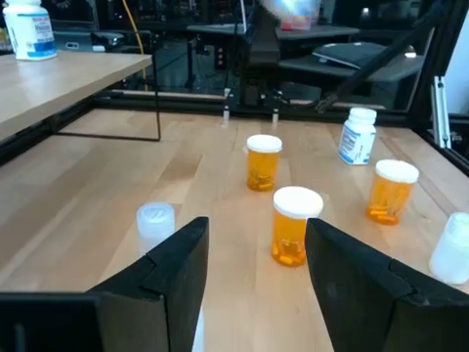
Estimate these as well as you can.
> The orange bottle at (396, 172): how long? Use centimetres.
~7.6 centimetres
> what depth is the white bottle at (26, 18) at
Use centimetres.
~40.1 centimetres
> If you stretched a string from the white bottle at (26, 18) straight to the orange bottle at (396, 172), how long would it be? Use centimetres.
~49.1 centimetres
